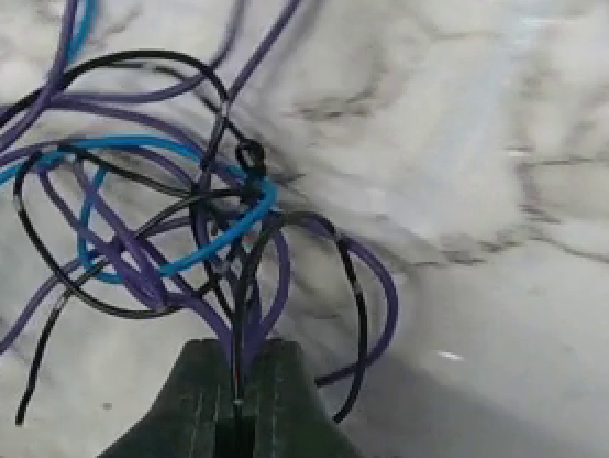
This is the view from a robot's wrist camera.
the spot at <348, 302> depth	0.160 m.
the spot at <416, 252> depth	0.154 m.
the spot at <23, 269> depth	0.191 m.
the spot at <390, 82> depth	0.153 m.
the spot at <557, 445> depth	0.148 m.
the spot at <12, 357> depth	0.195 m.
